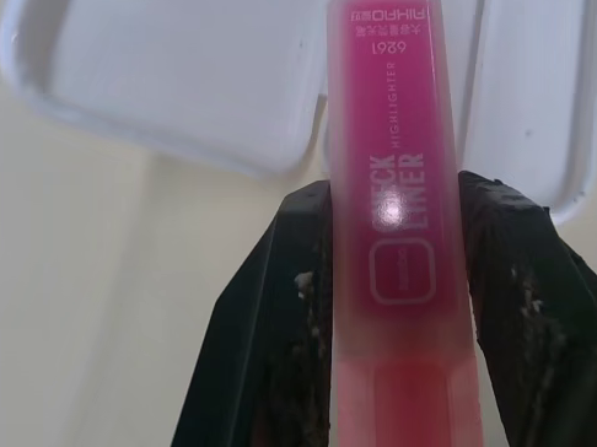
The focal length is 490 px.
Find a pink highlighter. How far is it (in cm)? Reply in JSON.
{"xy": [402, 314], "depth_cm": 8.6}
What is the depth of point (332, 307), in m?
0.09
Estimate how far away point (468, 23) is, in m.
0.17
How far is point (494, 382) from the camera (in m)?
0.08
